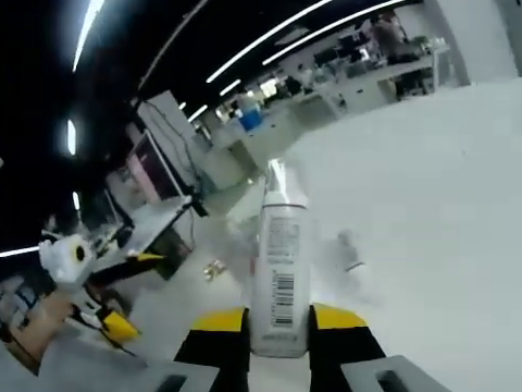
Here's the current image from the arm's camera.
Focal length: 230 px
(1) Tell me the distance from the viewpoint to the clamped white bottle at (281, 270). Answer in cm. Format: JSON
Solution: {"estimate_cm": 11.2}
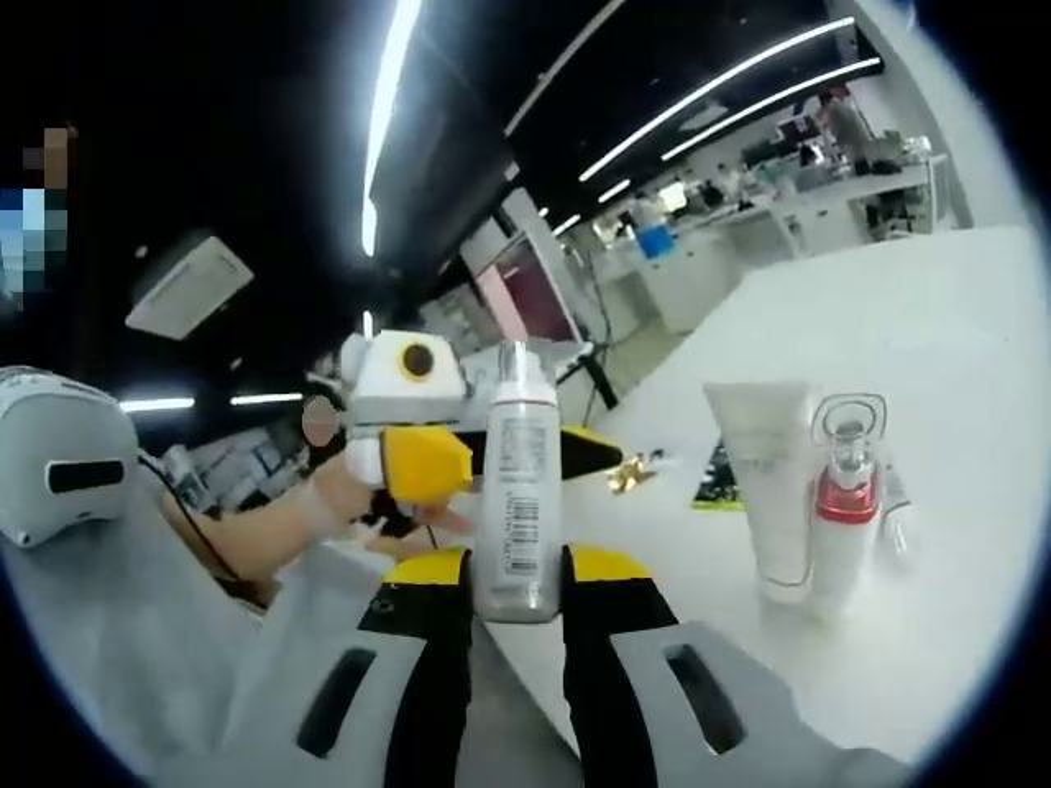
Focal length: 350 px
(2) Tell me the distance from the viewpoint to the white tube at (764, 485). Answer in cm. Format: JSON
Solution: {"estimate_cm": 14.7}
